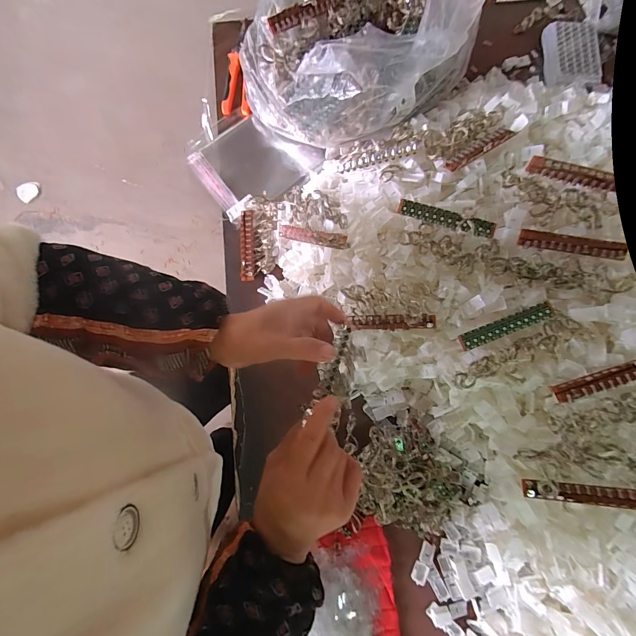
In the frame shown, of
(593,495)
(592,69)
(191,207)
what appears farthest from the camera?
(191,207)

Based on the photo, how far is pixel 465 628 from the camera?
19.14 inches

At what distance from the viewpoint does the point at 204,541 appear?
0.983ft

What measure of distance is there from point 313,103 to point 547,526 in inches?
26.28

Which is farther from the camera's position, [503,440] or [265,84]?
[265,84]

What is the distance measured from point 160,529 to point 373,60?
1.789 feet

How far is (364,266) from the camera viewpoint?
1.596ft

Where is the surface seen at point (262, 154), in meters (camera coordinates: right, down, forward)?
(-0.103, -0.303, 0.619)

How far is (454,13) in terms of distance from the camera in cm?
43.5

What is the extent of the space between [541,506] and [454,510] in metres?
0.115

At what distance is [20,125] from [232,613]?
2099 mm

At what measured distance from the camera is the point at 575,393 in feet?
1.302

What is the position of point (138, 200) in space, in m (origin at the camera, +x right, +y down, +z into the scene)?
(-0.748, -0.490, 1.392)

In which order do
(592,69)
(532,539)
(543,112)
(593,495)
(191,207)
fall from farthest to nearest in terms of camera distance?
(191,207), (592,69), (543,112), (532,539), (593,495)

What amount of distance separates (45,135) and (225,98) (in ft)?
4.590

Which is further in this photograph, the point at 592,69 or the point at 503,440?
the point at 592,69

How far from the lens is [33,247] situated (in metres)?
0.300

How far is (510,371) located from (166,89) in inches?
72.30

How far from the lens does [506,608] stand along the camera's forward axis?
46.5cm

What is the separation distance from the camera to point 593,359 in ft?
1.343

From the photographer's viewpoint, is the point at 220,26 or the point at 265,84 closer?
the point at 265,84

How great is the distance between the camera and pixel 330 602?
475 mm

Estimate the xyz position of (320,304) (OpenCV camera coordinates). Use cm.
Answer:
(0.3, -1.5, 36.2)
